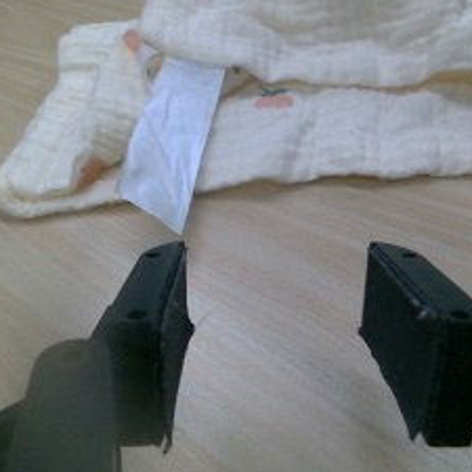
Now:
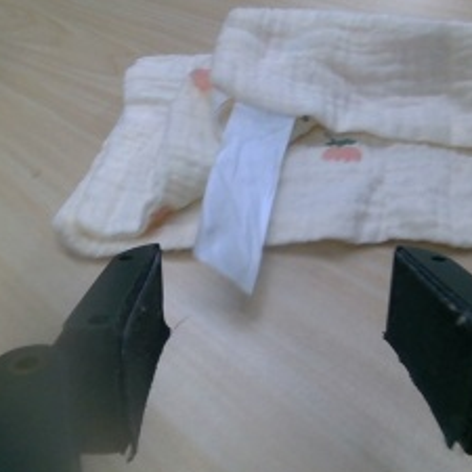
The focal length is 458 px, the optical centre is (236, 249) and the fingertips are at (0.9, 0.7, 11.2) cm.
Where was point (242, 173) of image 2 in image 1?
[172, 122]
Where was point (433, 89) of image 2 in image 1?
[360, 33]
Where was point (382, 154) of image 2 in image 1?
[313, 99]
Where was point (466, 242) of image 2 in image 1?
[394, 172]
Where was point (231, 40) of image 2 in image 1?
out of view
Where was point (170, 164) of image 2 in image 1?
[99, 117]
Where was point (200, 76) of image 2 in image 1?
[132, 37]
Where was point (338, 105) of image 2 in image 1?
[269, 56]
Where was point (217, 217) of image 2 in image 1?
[143, 160]
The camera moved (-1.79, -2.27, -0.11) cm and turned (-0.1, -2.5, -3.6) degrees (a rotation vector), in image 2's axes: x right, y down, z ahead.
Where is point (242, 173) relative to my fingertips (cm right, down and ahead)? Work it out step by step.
Same point in image 1: (172, 122)
Lens distortion: small
Corrected for the turn = (172, 122) rotated by (0.1, 2.5, 3.6) degrees = (200, 119)
Disparity in y = 119 - 173 = -54 px
Pixels from centre = 119 - 249 = -130 px
Depth = (focal length · move down - pixels from centre · move ahead) / disparity = (458 · (-2.27) - (-130) · (-0.11)) / (-54) = (-1039.66 - 14.3) / (-54) = -1053.96 / (-54) = 19.5 cm
Right of the camera = (x - centre x) · depth / focal length = (242 - 236) · 19.5 / 458 = 0.3 cm
Down from the camera = (y - centre y) · depth / focal length = (173 - 249) · 19.5 / 458 = -3.2 cm
Offset = (right, down, depth) - fingertips = (0.3, -3.2, 19.5) - (0.9, 0.7, 11.2) = (-0.6, -3.9, 8.3) cm
Between the fingers? no
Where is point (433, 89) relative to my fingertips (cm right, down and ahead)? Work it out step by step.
Same point in image 1: (360, 33)
Lens distortion: small
Corrected for the turn = (360, 33) rotated by (0.1, 2.5, 3.6) degrees = (395, 38)
Disparity in y = 38 - 89 = -51 px
Pixels from centre = 38 - 249 = -211 px
Depth = (focal length · move down - pixels from centre · move ahead) / disparity = (458 · (-2.27) - (-211) · (-0.11)) / (-51) = (-1039.66 - 23.21) / (-51) = -1062.87 / (-51) = 20.8 cm
Right of the camera = (x - centre x) · depth / focal length = (433 - 236) · 20.8 / 458 = 8.9 cm
Down from the camera = (y - centre y) · depth / focal length = (89 - 249) · 20.8 / 458 = -7.3 cm
Offset = (right, down, depth) - fingertips = (8.9, -7.3, 20.8) - (0.9, 0.7, 11.2) = (8.0, -8.0, 9.6) cm
Between the fingers? no
